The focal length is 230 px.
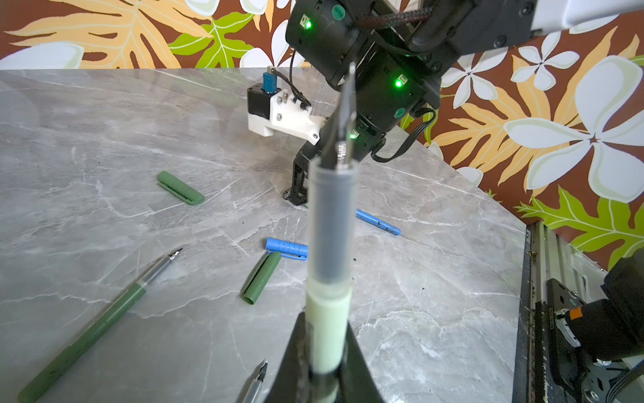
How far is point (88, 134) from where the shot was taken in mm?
284

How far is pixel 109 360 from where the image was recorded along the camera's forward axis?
0.552 feet

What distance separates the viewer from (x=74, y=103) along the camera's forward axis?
30.6 centimetres

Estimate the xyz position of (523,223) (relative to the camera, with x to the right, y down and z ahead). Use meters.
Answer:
(0.527, 0.059, 0.587)

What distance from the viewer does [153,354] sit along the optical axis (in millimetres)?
178

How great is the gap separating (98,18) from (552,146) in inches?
34.44

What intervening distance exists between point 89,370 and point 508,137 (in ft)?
2.530

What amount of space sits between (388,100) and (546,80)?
52.1cm

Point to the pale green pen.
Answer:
(331, 223)

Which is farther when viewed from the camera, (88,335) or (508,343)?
(508,343)

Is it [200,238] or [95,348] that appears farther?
[200,238]

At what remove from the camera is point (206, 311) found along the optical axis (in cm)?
20.9

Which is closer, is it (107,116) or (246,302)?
(246,302)

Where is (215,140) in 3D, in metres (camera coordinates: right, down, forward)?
(-0.166, -0.085, 0.355)

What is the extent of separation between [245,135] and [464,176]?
591mm

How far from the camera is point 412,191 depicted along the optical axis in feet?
1.500

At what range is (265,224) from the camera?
289 millimetres

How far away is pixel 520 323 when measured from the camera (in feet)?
1.093
